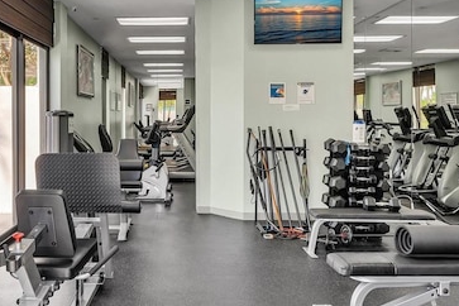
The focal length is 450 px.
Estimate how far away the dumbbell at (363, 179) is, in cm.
448.4
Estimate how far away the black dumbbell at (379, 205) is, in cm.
440.2
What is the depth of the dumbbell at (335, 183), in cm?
456.6
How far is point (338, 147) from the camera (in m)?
4.578
